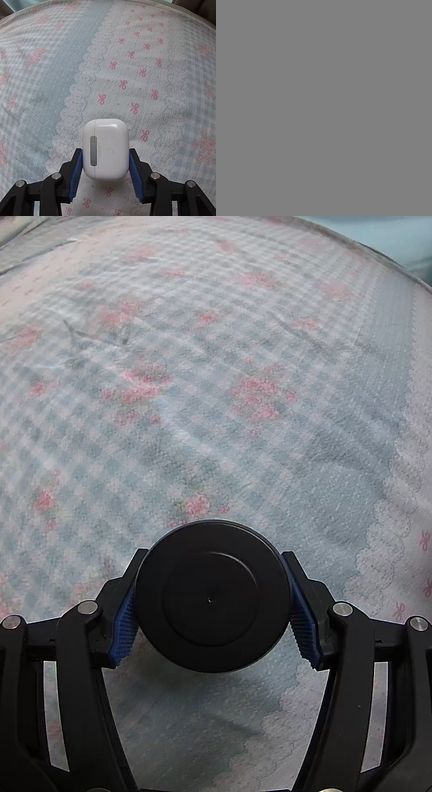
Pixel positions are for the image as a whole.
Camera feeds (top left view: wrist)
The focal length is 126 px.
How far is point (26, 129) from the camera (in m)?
0.185
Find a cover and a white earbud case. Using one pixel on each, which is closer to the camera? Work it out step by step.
Cover: pixel (124, 62), depth ≈ 18.5 cm
White earbud case: pixel (105, 149), depth ≈ 10.2 cm
Depths: 10.2 < 18.5
Answer: white earbud case
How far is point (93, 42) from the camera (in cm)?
20.0
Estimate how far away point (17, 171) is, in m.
0.174
